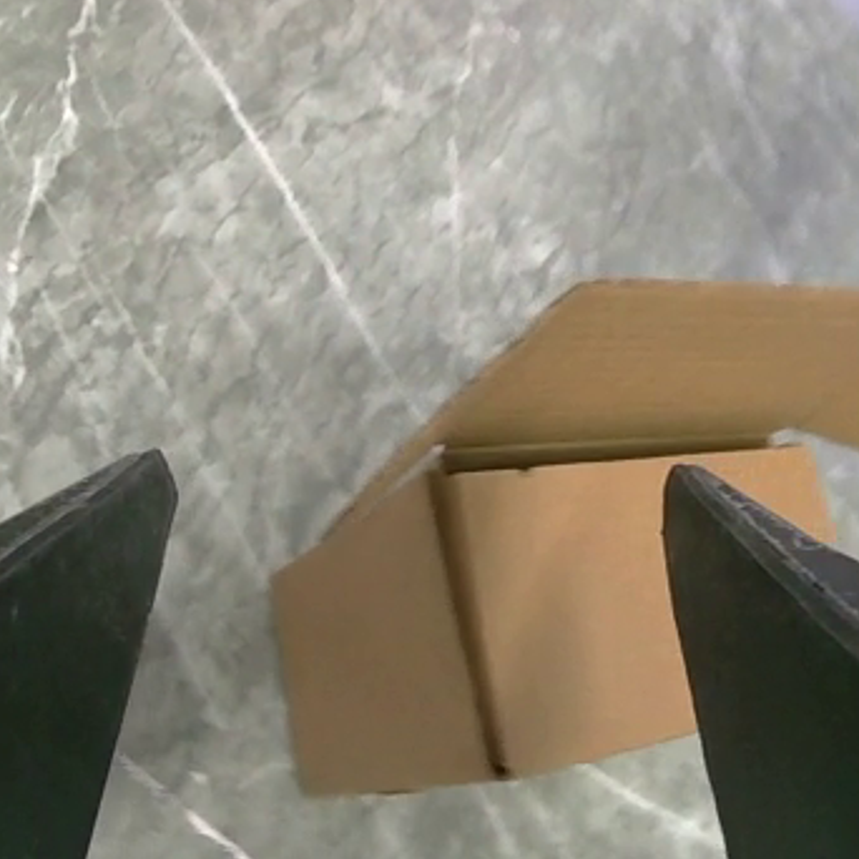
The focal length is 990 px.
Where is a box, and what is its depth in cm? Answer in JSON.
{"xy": [473, 631], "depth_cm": 19.0}
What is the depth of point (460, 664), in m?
0.191
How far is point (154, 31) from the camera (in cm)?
35.5
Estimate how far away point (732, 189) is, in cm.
47.8
